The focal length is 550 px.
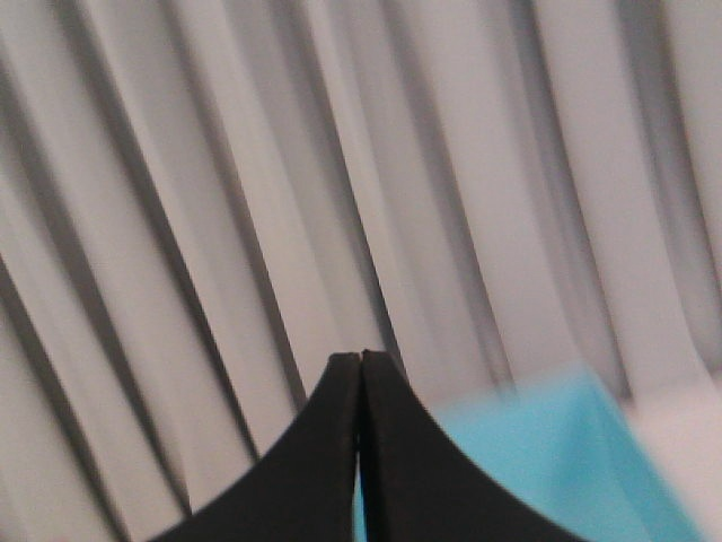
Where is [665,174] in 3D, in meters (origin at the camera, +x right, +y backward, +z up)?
(0.333, -0.606, 0.090)

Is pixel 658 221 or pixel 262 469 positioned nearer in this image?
pixel 262 469

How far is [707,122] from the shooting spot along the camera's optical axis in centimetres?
56.3

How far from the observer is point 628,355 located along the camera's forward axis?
634mm

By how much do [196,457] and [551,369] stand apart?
451mm

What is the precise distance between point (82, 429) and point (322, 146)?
0.476 m

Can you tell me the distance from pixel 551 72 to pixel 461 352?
0.328m

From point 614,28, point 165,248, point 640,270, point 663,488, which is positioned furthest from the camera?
point 165,248

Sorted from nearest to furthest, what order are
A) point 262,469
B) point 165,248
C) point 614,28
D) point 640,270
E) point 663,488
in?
point 262,469, point 663,488, point 614,28, point 640,270, point 165,248

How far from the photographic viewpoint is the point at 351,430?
0.084 m

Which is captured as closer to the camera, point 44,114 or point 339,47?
point 339,47

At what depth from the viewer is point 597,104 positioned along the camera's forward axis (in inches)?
22.72

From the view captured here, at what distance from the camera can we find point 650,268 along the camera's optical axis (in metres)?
0.605

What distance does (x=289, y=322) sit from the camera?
66.2 cm

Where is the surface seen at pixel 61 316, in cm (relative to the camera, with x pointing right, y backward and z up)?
(-36.0, -68.3, -7.2)

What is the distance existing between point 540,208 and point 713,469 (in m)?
0.296

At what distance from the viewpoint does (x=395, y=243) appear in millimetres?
622

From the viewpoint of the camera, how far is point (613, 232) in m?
0.604

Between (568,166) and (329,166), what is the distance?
0.268m

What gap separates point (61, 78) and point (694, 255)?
2.398ft

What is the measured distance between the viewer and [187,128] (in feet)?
2.097

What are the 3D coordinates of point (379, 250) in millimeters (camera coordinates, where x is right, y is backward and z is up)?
(26, -629, 9)

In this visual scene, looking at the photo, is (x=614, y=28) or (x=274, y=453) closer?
(x=274, y=453)
